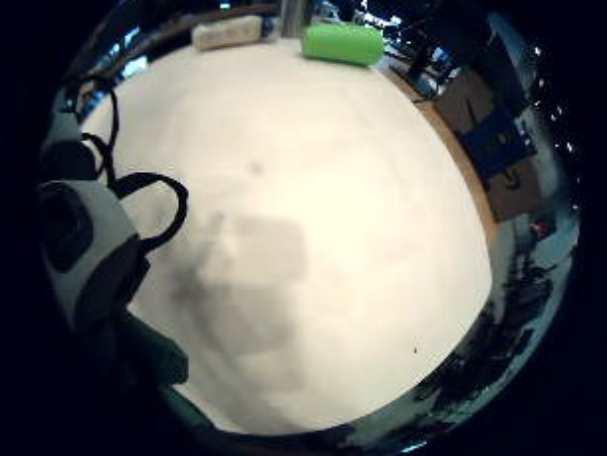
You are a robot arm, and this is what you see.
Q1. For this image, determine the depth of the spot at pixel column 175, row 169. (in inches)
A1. 3

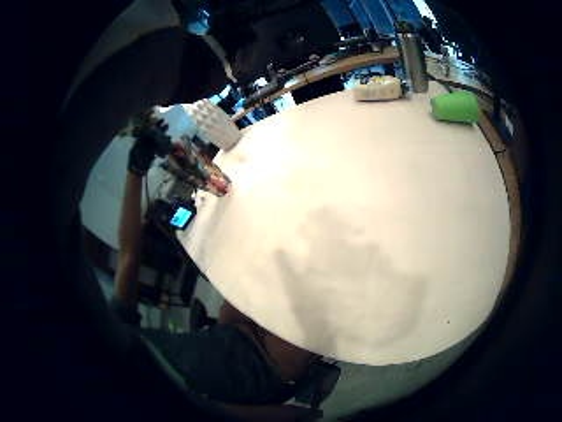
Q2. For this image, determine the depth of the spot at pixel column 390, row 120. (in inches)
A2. 10

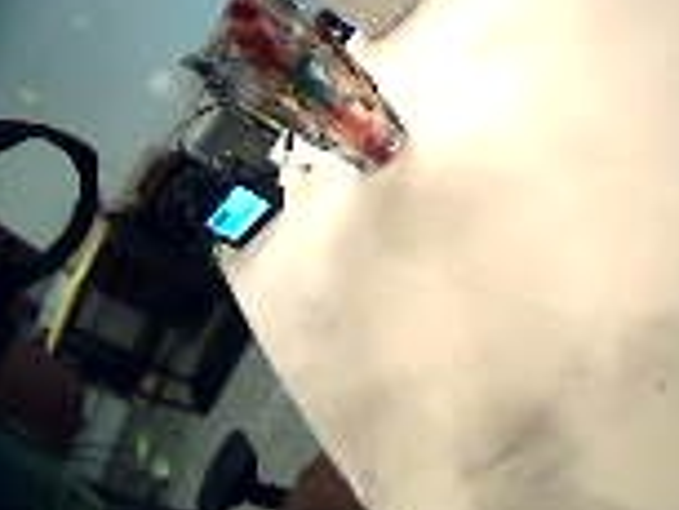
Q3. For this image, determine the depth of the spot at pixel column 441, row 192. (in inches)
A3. 12

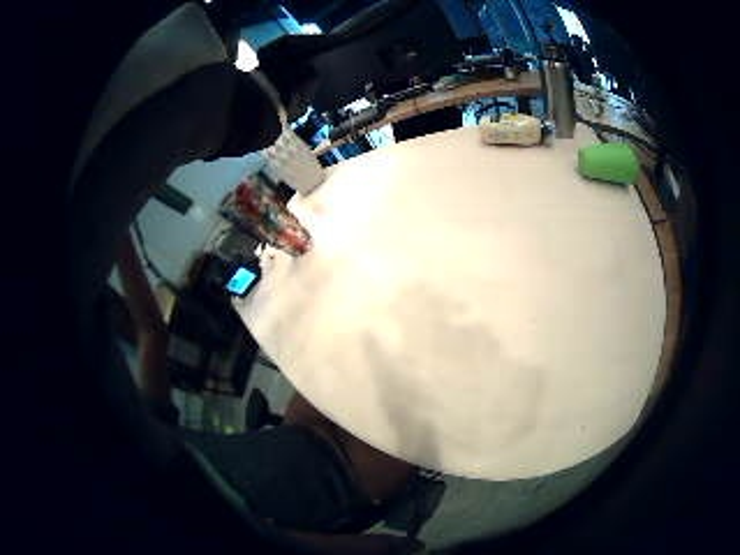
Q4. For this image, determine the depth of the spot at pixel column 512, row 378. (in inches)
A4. 5

